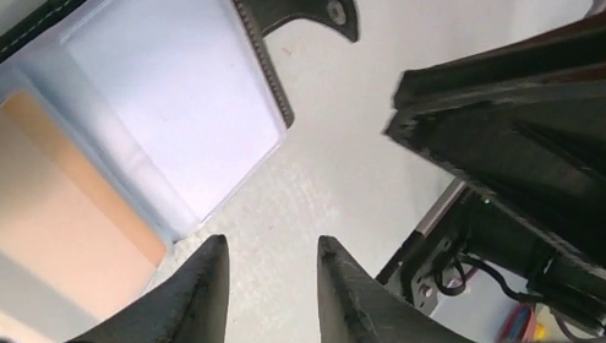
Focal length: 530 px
Prompt: Tell me which of the point at <315, 192> and the point at <145, 288> sits nearer to the lens.
Response: the point at <145, 288>

Prompt: Which is farther from the spot the photo was taken from, the point at <351, 275> or the point at <422, 226>?
Response: the point at <422, 226>

Prompt: Tell me if the point at <52, 324> is nearer to the camera than 20 inches. Write 1 for yes and 0 for no.
Response: 1

